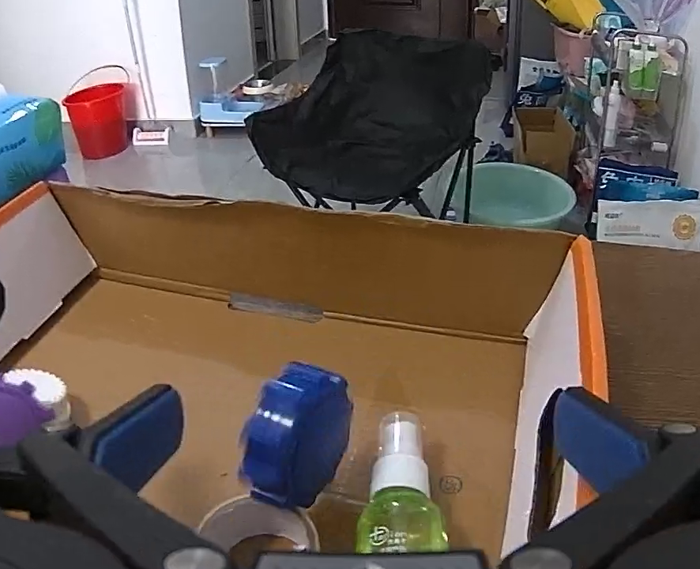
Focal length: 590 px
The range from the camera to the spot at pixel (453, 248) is 0.29 metres.
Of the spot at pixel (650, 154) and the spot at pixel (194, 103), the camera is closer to the spot at pixel (650, 154).
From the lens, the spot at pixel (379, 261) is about 0.30 metres away.
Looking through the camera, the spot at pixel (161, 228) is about 0.34 metres away.
